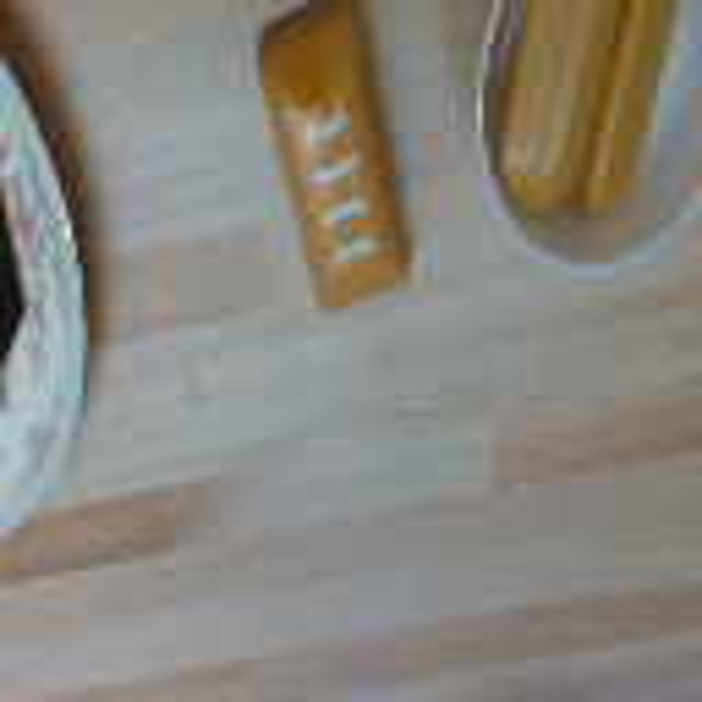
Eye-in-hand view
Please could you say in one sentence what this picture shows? It shows a wooden tabletop from above with a striped orange-brown object, a dish holding long yellowish-brown items, and part of a floral plate.
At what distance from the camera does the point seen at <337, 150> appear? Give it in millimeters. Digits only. 309
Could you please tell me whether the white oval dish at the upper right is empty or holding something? Holding something
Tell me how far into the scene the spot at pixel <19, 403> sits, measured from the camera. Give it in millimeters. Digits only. 372
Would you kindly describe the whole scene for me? A light wooden surface made of joined planks fills most of the view. An orange-brown bar-shaped object with four pale stripes lies near the top, and a white oval dish with two long yellowish-brown items is at the upper right. Part of a plate with a floral pattern shows at the left edge.
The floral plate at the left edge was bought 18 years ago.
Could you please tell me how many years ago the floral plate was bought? 18 years ago
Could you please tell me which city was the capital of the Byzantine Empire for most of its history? Constantinople
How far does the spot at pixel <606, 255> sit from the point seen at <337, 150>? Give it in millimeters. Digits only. 125
